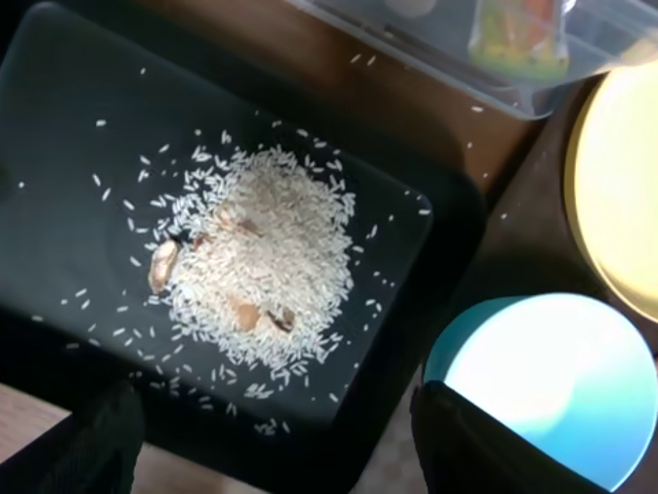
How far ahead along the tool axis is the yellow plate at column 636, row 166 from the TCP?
19.0 centimeters
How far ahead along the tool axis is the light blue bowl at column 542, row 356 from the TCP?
14.2 centimeters
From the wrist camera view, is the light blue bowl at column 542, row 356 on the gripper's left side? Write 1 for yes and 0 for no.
0
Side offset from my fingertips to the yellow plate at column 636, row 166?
right 22.0 centimeters
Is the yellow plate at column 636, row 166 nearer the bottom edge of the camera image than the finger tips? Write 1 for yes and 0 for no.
0
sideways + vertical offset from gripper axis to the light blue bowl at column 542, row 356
right 16.4 centimeters, down 10.5 centimeters
